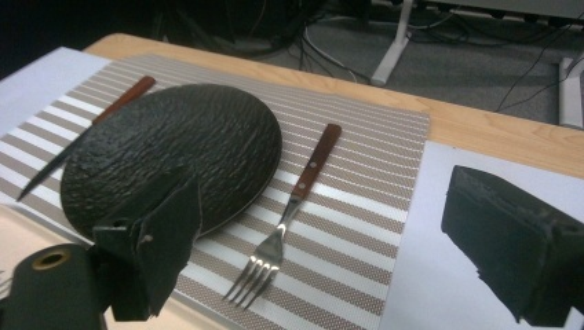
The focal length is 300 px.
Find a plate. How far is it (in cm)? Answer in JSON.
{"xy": [205, 127], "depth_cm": 32.6}
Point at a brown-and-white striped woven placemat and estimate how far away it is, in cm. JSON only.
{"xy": [327, 292], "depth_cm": 22.0}
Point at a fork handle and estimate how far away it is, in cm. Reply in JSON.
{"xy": [331, 134], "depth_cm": 31.1}
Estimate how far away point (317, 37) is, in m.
1.733
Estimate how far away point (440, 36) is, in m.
1.639
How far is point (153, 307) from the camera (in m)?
0.067
